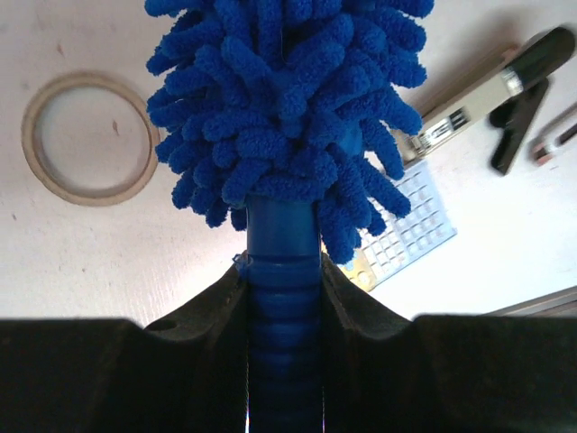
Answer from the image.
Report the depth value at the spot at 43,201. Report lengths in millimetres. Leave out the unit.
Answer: 258
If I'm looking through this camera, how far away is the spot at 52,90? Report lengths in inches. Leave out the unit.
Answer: 9.6
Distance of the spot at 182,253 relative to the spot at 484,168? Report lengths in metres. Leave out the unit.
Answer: 0.286
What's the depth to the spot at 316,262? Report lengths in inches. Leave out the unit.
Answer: 4.4
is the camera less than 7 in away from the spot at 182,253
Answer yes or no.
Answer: no
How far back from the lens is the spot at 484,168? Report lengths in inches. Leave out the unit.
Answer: 13.1
